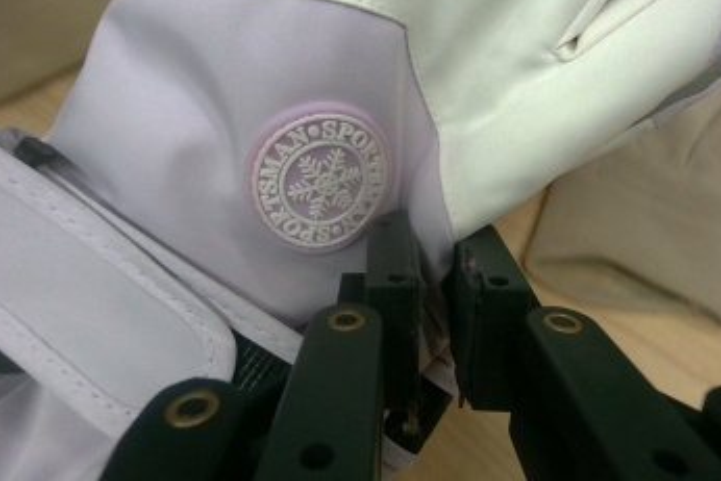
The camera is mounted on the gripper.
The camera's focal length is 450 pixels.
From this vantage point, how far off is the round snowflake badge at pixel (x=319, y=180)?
The round snowflake badge at pixel (x=319, y=180) sits about 8.9 centimeters away.
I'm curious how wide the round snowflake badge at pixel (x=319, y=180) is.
roughly 2.6 centimeters
